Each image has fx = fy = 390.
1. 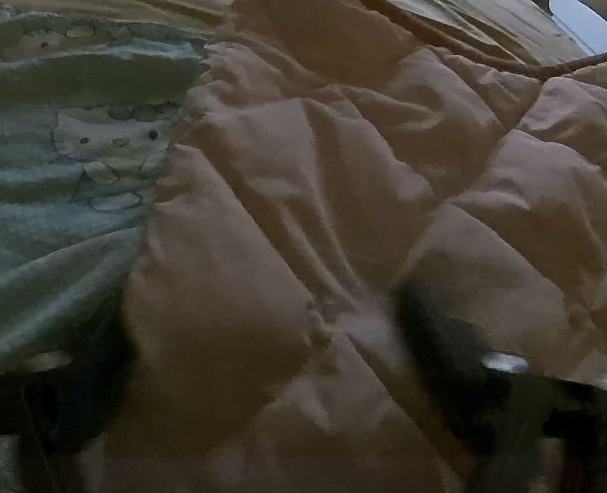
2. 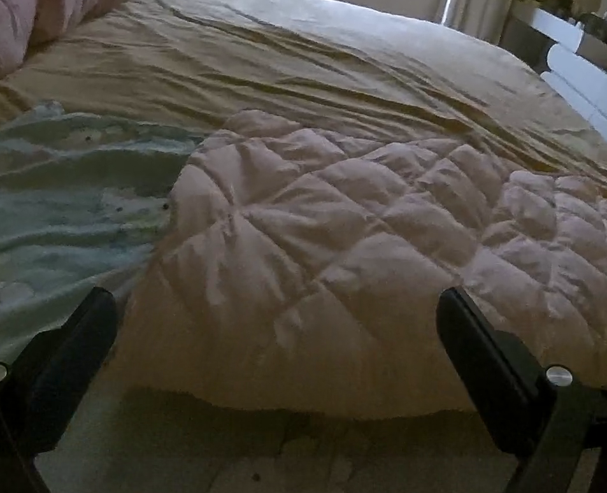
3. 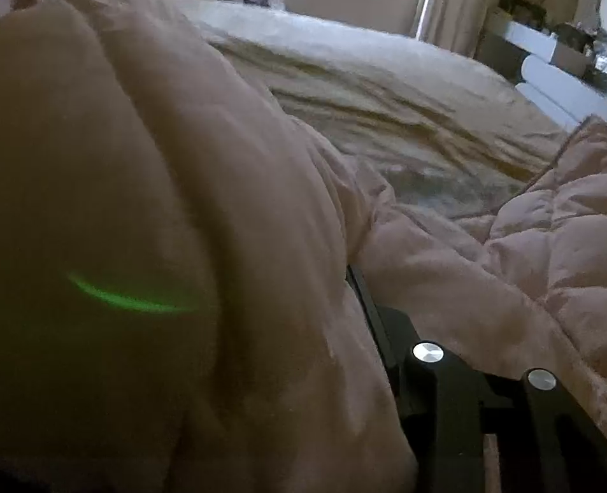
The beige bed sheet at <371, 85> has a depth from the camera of 0.852 m.
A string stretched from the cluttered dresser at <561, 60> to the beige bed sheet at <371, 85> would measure 1.772 m.
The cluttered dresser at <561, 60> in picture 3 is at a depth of 1.750 m.
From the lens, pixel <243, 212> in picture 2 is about 0.274 m away.
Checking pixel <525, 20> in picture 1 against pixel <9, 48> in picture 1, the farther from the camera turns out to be pixel <525, 20> in picture 1.
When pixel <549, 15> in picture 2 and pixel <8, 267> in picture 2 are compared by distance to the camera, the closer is pixel <8, 267> in picture 2.
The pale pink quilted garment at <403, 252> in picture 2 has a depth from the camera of 0.267 m.
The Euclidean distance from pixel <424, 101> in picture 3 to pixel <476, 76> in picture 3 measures 0.614 m.
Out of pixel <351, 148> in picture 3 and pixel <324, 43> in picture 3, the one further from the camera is pixel <324, 43> in picture 3.
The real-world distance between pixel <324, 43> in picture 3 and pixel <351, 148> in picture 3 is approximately 0.712 m.
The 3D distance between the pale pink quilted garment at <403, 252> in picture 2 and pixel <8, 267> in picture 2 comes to 0.349 m.
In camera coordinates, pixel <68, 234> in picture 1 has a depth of 0.192 m.
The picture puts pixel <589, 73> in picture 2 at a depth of 1.589 m.
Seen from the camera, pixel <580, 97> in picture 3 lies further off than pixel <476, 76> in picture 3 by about 0.326 m.
